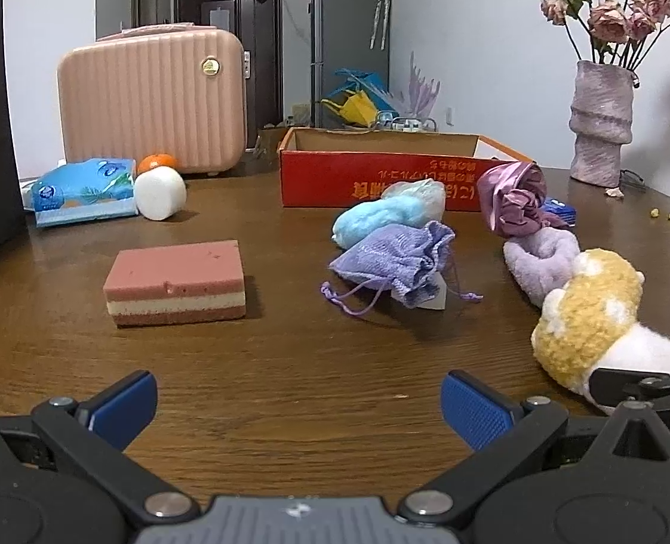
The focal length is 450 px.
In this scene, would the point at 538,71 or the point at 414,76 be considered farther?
the point at 414,76

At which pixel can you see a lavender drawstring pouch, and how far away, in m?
(393, 262), 0.289 m

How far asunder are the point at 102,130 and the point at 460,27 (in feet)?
5.748

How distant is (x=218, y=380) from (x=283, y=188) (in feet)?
1.070

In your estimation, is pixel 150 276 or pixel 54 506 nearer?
pixel 54 506

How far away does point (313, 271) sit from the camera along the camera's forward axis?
385 mm

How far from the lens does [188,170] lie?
66.3 centimetres

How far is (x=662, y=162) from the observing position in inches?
30.57

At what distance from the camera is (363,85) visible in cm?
246.8

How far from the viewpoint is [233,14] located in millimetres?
4166

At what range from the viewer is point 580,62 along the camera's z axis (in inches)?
27.70

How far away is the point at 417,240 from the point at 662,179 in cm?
86.9

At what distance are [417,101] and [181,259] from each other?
2.462 metres

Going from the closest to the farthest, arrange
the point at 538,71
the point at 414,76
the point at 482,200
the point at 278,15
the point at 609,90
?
1. the point at 482,200
2. the point at 609,90
3. the point at 538,71
4. the point at 414,76
5. the point at 278,15

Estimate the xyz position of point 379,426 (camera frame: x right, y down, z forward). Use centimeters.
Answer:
(2.4, 7.9, 22.0)

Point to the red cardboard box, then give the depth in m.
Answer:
(393, 164), 0.518 m

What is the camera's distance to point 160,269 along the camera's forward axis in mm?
305

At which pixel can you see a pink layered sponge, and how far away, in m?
[178, 280], 0.290 m

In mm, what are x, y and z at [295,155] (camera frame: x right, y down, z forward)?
(-46, -136, 511)

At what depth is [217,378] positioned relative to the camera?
0.817 ft
